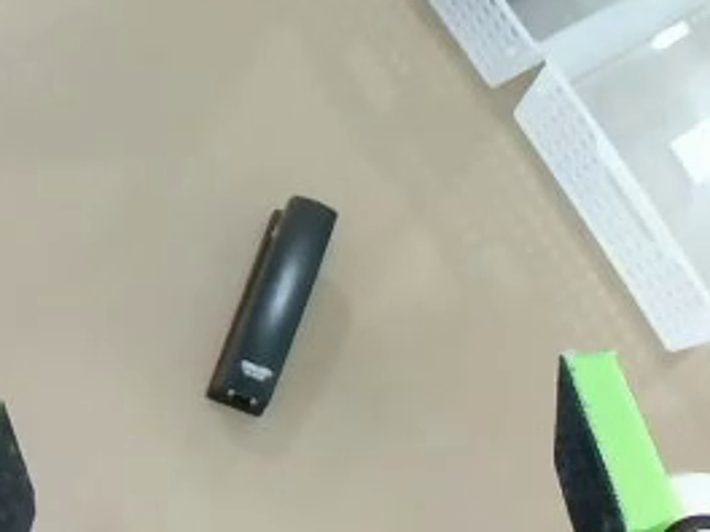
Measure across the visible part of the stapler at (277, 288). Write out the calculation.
Real size ≈ 11.8 cm
Endpoints: (235, 406), (310, 199)
Size in pixels = √((310 - 235)² + (406 - 199)²) = 220 px
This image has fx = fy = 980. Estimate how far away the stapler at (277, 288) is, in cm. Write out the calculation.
Distance from the camera = focal length × real size / size in pixels = 980 × 11.8 / 220 = 52.6 cm
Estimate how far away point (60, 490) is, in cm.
48.8
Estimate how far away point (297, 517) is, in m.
0.503
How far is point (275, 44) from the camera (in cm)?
62.8
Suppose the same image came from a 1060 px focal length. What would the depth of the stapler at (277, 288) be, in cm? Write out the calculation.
Distance from the camera = focal length × real size / size in pixels = 1060 × 11.8 / 220 = 56.9 cm
